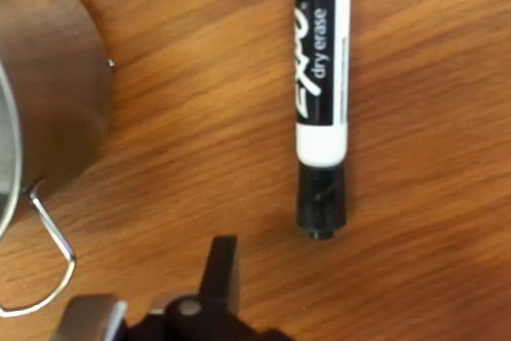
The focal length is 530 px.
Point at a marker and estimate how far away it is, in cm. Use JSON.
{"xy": [322, 61], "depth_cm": 17.3}
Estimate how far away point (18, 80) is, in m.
0.13
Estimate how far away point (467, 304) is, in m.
0.22
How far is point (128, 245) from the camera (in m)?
0.22
